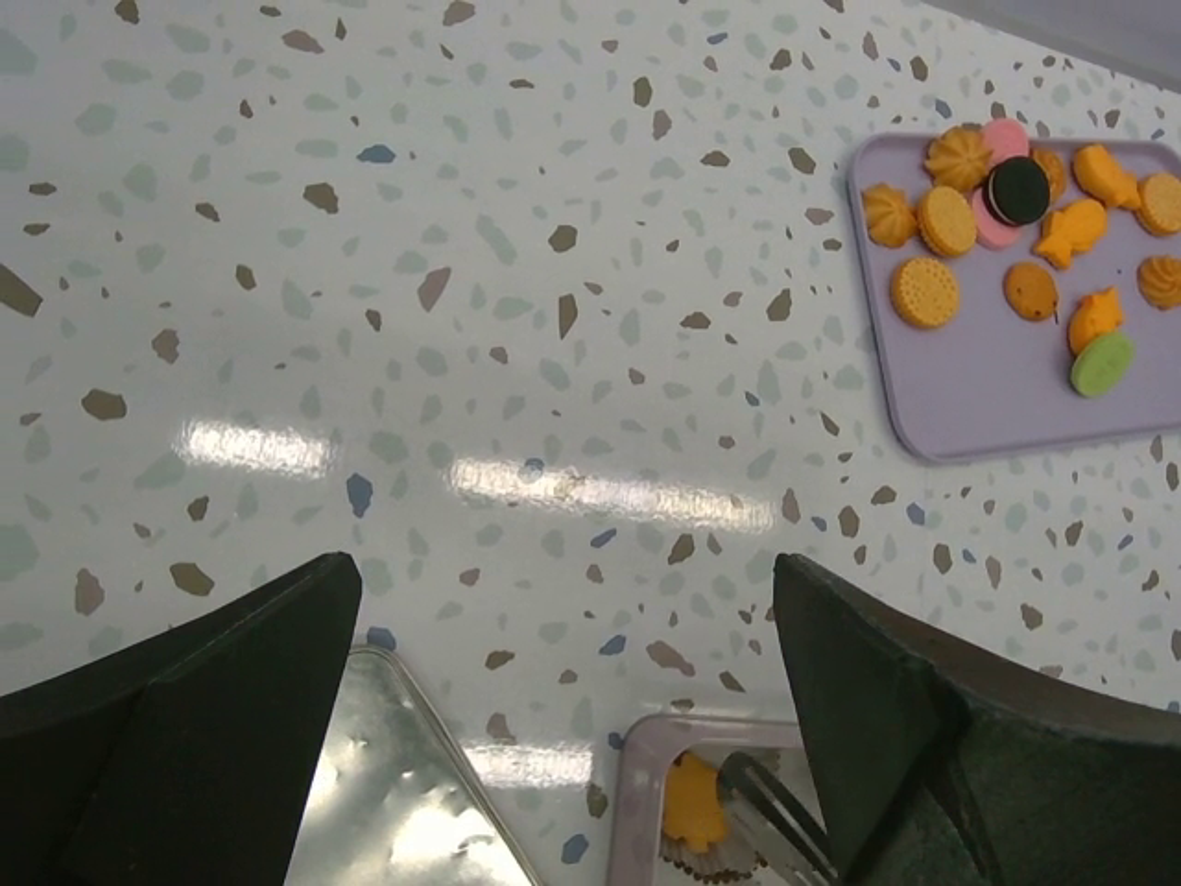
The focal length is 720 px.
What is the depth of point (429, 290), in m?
0.386
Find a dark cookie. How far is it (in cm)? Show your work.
Location: (1017, 185)
Endpoints: (1006, 159), (1027, 224)
Size in pixels = sqrt((1027 - 1006)^2 + (224 - 159)^2) = 68 px
Physical size: about 4.6 cm
Distance = focal length * physical size / size in pixels = 720 * 4.6 / 68 = 48.7 cm
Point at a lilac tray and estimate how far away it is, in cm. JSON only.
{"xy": [962, 425], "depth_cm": 46.8}
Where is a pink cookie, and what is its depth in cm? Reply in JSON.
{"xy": [1002, 139], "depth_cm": 48.5}
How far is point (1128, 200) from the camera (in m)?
0.525
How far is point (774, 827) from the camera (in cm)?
36.4
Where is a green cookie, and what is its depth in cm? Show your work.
Location: (1102, 362)
Endpoints: (1076, 391), (1129, 338)
Size in pixels = sqrt((1129 - 1076)^2 + (391 - 338)^2) = 75 px
Physical size: about 5.2 cm
Distance = focal length * physical size / size in pixels = 720 * 5.2 / 75 = 49.9 cm
